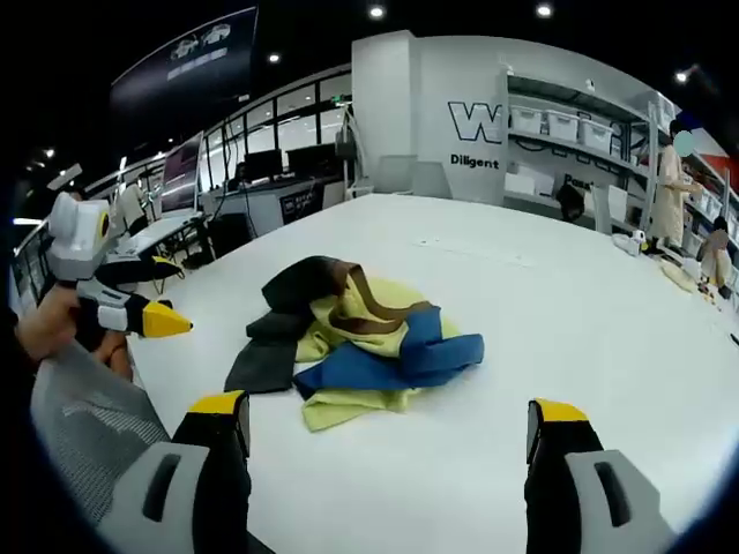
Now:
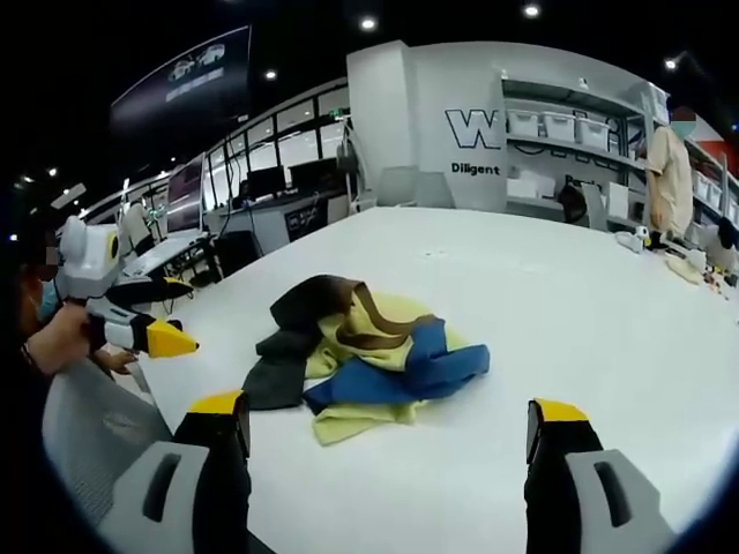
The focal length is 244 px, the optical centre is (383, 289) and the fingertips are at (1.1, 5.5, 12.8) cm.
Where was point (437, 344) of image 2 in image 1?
[432, 331]
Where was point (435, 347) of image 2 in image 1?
[430, 335]
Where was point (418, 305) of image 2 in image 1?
[413, 291]
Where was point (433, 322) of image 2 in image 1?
[428, 309]
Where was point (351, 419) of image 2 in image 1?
[342, 405]
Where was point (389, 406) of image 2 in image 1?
[381, 393]
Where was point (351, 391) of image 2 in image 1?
[342, 376]
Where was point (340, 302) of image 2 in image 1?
[334, 284]
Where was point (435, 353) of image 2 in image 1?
[430, 340]
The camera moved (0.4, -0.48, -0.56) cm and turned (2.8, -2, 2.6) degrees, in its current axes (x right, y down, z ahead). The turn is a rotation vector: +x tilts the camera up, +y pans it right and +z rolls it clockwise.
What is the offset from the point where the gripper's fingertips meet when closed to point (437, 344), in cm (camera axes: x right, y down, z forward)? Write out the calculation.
In image 1: (432, 331)
Lens distortion: small
Without the rotation = (432, 331) rotated by (-2.8, 2, -2.6) degrees = (444, 341)
Disparity in x = 444 - 437 = 7 px, too small to triangulate
Estimated depth: about 21.2 cm
Right of the camera: about 4.8 cm
Down from the camera: about 5.0 cm
Offset = (right, down, depth) - fingertips = (4.8, 5.0, 21.2) - (1.1, 5.5, 12.8) = (3.7, -0.5, 8.4) cm
Between the fingers? no
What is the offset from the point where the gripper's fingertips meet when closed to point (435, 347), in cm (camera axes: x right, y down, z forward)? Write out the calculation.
In image 1: (430, 335)
Lens distortion: small
Without the rotation = (430, 335) rotated by (-2.8, 2, -2.6) degrees = (442, 345)
Disparity in x = 442 - 435 = 7 px, too small to triangulate
Estimated depth: about 20.7 cm
Right of the camera: about 4.6 cm
Down from the camera: about 5.2 cm
Offset = (right, down, depth) - fingertips = (4.6, 5.2, 20.7) - (1.1, 5.5, 12.8) = (3.5, -0.3, 7.9) cm
Between the fingers? no
